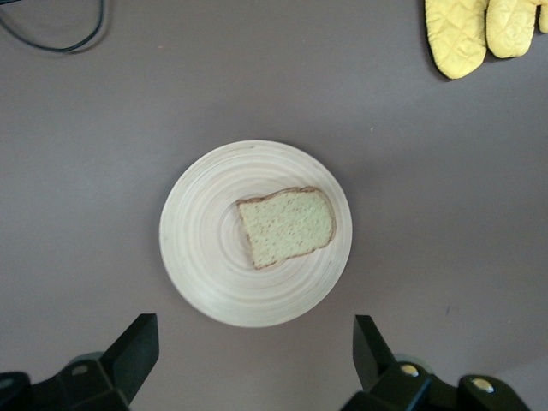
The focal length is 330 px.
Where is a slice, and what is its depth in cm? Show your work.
Location: (288, 223)
Edge pixels: (247, 235), (332, 211)
Span in the image = sqrt((332 - 247)^2 + (235 - 211)^2) = 88 px
Physical span: about 14.1 cm
Depth = focal length * physical span / span in the image = 330 * 14.1 / 88 = 52.9 cm
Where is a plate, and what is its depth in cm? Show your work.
Location: (206, 256)
Edge pixels: (159, 233), (351, 233)
Span in the image = 351 - 159 = 192 px
Physical span: about 30.5 cm
Depth = focal length * physical span / span in the image = 330 * 30.5 / 192 = 52.4 cm
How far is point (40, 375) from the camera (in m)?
0.55
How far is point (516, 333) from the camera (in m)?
0.66
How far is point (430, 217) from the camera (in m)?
0.60
